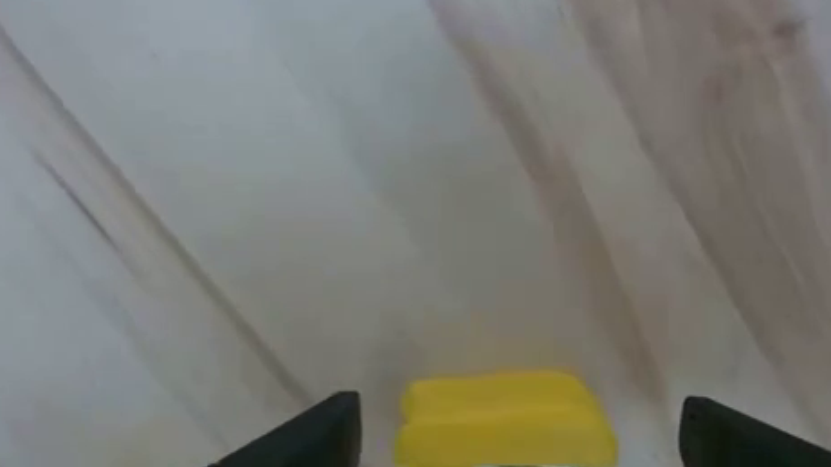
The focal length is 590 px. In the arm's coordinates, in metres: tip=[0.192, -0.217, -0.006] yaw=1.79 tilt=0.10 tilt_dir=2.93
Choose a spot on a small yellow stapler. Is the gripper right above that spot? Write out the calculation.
Small yellow stapler: at (503, 433)
Going straight down, the gripper lands at: (523, 418)
Offset right in the picture: about -0.004 m
Offset up in the picture: about 0.003 m
Picture right, in the arm's axes = (cos(yaw), sin(yaw)) = (cos(1.79), sin(1.79)) = (-0.217, 0.976)
Picture up, in the arm's axes = (-sin(yaw), cos(yaw)) = (-0.976, -0.217)
Move = offset right * picture right + offset up * picture up = -0.004 * (-0.217, 0.976) + 0.003 * (-0.976, -0.217) = (-0.002, -0.005) m
New position = tip + move = (0.192, -0.217) + (-0.002, -0.005) = (0.190, -0.222) m
Distance to move = sqrt((-0.002)^2 + (-0.005)^2) = 0.005 m
Lined up (within 0.02 m)? 0.005 < 0.02, so yes
